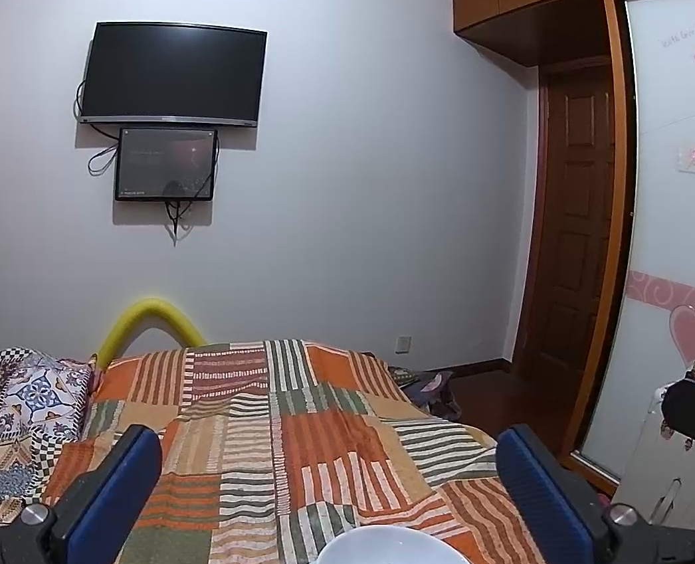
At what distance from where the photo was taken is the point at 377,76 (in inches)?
71.23

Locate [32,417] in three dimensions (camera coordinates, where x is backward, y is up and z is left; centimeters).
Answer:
(-59.8, -25.8, 62.5)

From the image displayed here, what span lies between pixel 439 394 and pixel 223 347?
1.181 m

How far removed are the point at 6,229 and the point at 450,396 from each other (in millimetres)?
2101

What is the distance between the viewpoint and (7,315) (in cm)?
124.1

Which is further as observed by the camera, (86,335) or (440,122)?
(440,122)

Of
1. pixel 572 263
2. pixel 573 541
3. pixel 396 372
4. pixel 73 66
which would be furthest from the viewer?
pixel 572 263

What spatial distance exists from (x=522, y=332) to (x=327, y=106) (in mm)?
1772

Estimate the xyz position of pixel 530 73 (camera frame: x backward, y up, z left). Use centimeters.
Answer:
(-224.2, 138.5, -120.4)

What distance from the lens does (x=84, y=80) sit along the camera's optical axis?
123.8 centimetres

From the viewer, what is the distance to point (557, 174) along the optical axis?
2.156 m

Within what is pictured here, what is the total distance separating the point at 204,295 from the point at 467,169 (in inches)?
60.23

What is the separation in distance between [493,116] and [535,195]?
1.823 feet

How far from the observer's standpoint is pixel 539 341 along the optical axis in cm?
229.5

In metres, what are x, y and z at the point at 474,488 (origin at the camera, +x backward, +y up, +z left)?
(-0.481, -0.275, -0.175)

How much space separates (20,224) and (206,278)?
2.780ft

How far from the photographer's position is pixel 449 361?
2371mm

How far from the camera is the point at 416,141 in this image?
1.973m

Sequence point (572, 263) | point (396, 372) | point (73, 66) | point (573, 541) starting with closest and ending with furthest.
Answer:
point (573, 541)
point (73, 66)
point (396, 372)
point (572, 263)

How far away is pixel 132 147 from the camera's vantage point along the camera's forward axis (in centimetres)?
133.5

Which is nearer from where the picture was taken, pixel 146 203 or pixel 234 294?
pixel 146 203

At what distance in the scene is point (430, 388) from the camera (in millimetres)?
1739

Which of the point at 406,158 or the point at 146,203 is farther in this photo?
the point at 406,158
